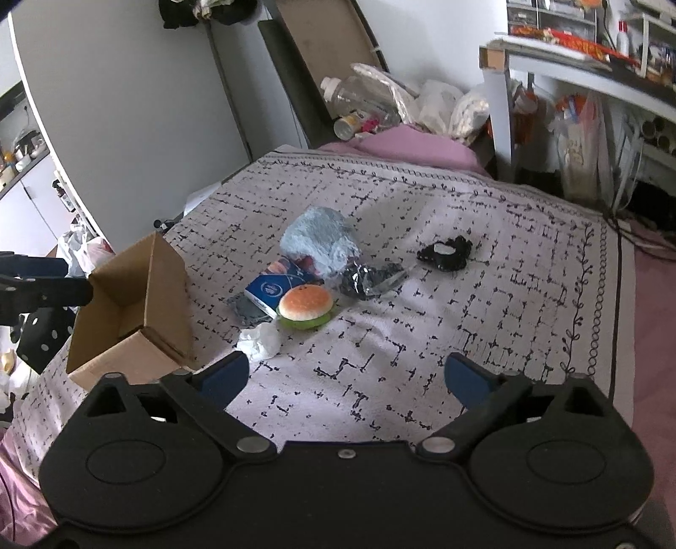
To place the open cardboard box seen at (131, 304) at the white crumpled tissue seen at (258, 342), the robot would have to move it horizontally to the right in the image.
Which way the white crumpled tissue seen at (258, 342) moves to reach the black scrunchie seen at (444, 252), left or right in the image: right.
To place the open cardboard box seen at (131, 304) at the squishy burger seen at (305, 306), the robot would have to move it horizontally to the right in the image.
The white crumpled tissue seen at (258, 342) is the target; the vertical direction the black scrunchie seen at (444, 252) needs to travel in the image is down.
